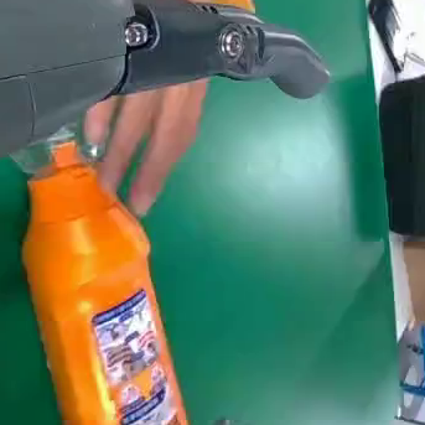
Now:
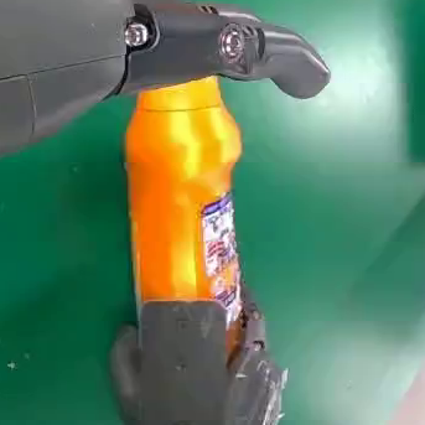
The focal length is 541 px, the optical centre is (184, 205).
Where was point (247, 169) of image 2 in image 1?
[201, 248]
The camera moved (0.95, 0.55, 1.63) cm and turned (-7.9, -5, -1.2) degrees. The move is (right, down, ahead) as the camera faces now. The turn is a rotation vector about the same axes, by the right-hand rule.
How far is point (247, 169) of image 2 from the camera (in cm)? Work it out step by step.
Same point in image 1: (201, 248)
Lens distortion: small
Corrected for the turn = (201, 248) rotated by (7.9, 5, 1.2) degrees = (248, 174)
Disparity in y = 174 - 169 = 5 px, too small to triangulate
Estimated depth: about 46.6 cm
